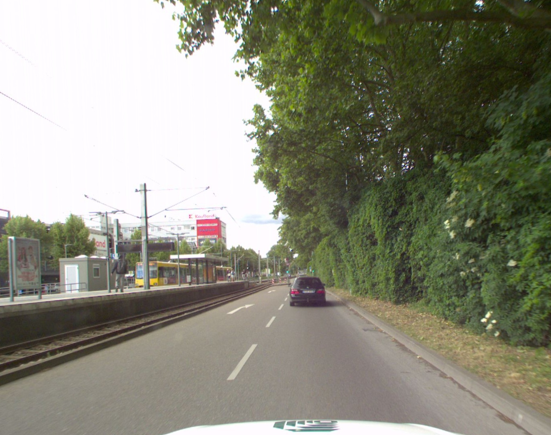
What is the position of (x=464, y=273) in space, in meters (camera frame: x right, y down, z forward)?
(3.84, 1.12, 7.65)

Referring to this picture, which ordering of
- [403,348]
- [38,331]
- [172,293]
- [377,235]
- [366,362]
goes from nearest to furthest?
1. [366,362]
2. [403,348]
3. [38,331]
4. [377,235]
5. [172,293]

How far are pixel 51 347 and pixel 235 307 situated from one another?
32.3ft

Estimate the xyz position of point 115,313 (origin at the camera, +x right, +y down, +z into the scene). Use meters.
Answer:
(-7.06, 4.22, 17.49)

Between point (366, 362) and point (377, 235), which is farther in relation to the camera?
point (377, 235)

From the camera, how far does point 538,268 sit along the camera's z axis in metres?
5.76

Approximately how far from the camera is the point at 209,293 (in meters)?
34.2

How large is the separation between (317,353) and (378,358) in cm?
123

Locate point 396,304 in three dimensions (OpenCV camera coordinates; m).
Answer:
(4.64, 3.27, 14.42)

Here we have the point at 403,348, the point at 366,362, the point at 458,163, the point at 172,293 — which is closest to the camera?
the point at 458,163

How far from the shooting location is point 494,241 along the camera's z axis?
683cm

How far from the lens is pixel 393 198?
14.6 meters

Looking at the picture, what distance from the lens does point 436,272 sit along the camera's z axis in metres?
8.63

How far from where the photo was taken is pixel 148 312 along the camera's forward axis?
1979 centimetres

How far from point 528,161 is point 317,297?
12341 millimetres

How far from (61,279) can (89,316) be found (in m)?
16.6

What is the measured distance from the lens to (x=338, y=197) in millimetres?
21207

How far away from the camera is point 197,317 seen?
14.7 meters

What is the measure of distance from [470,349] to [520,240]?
6.53ft

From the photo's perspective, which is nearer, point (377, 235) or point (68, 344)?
point (68, 344)

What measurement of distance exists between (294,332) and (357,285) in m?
11.9

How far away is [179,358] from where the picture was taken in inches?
284

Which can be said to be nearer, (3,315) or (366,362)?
(366,362)
